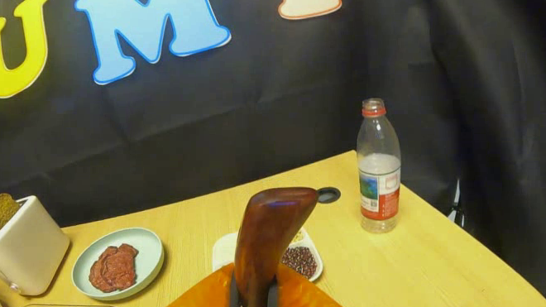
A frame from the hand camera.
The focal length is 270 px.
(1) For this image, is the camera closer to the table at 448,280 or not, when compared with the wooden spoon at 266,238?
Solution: No.
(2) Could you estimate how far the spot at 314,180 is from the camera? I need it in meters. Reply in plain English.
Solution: The distance between the lens and the spot at 314,180 is 0.547 meters.
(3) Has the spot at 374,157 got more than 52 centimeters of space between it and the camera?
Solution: No.
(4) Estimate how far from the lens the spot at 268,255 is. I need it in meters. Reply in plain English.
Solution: The range from the camera to the spot at 268,255 is 0.098 meters.
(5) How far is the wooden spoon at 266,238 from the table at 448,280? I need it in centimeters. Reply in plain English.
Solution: The segment joining the wooden spoon at 266,238 and the table at 448,280 has a length of 29.7 centimeters.
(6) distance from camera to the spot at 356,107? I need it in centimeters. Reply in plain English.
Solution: The distance between the lens and the spot at 356,107 is 65.6 centimeters.
